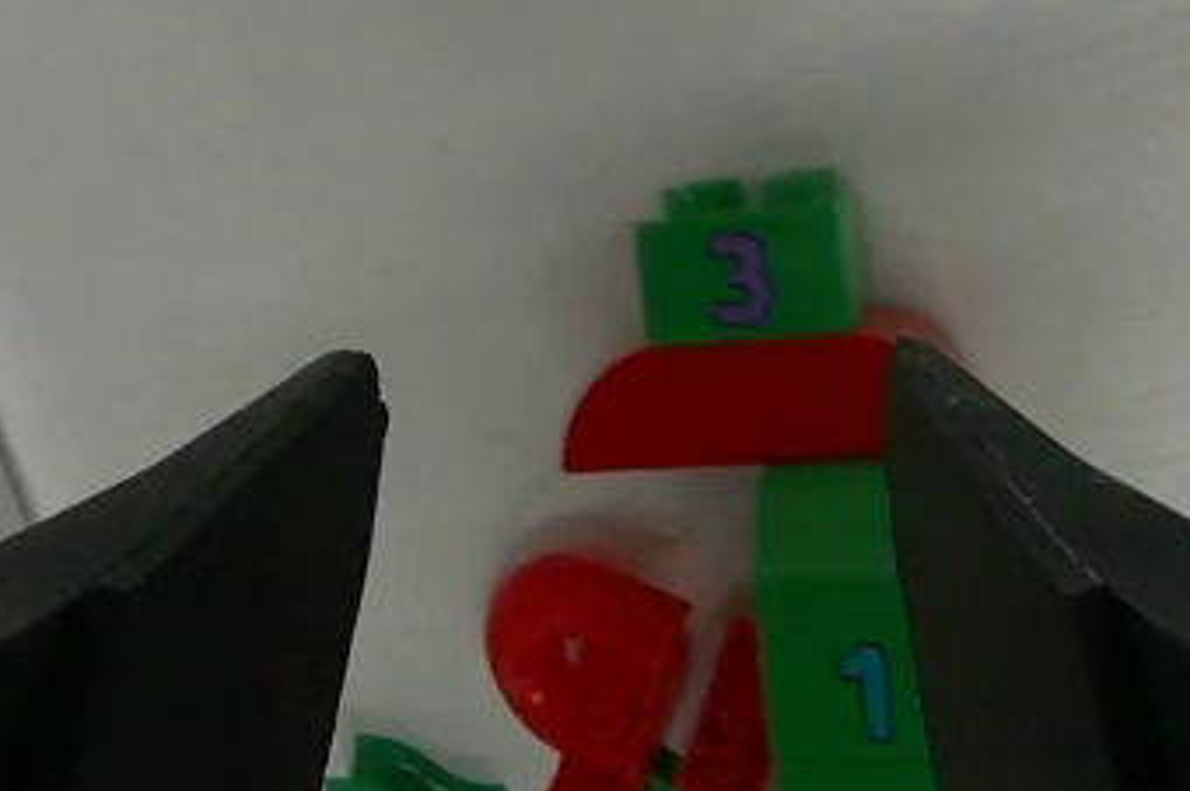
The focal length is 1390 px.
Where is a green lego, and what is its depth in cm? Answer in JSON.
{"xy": [736, 264], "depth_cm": 20.6}
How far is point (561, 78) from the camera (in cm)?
23.9
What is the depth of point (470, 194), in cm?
24.8
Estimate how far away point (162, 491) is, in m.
0.101
